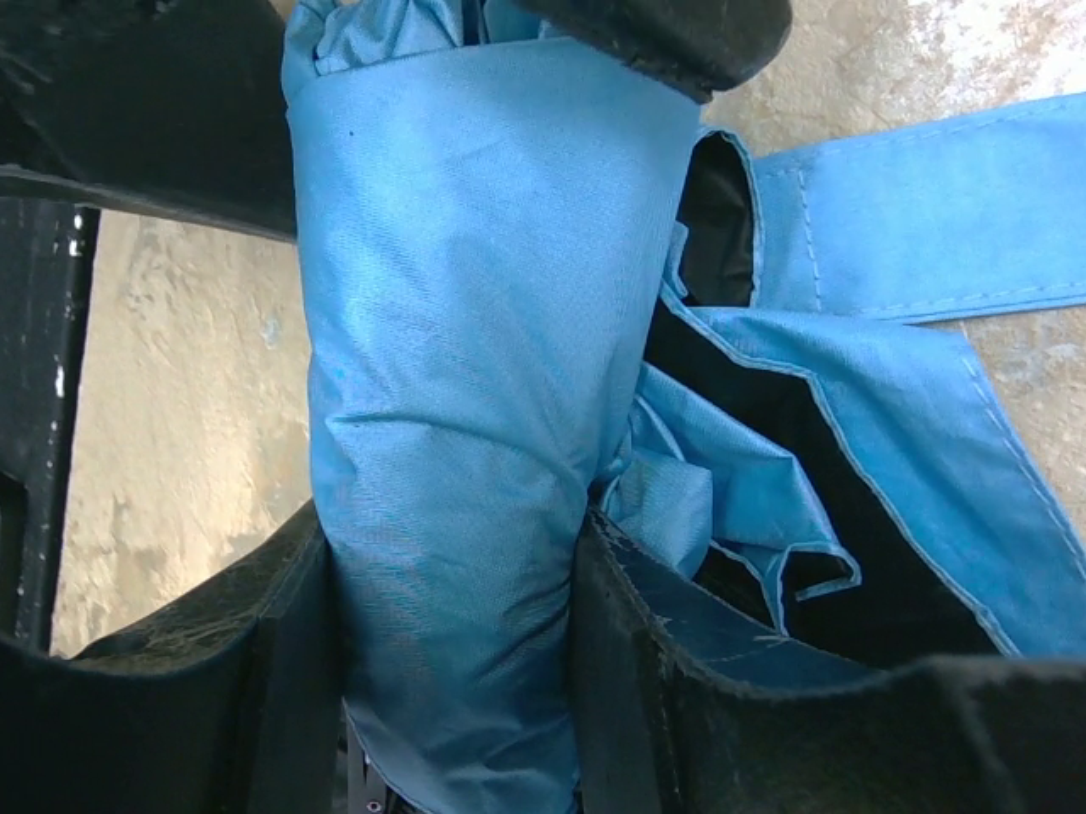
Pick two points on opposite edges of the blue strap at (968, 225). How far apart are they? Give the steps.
Actual size ≈ 3.1 cm
Edges: (955, 119), (979, 314)
Apparent size = √((979 - 955)² + (314 - 119)²) = 196 px
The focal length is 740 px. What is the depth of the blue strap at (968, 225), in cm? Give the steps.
Depth = focal length · actual size / apparent size = 740 · 3.1 / 196 = 11.7 cm
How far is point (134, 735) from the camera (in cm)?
6.0
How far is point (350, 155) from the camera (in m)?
0.094
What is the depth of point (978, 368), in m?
0.111
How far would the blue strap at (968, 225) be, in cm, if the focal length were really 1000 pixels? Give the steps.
Depth = focal length · actual size / apparent size = 1000 · 3.1 / 196 = 15.8 cm
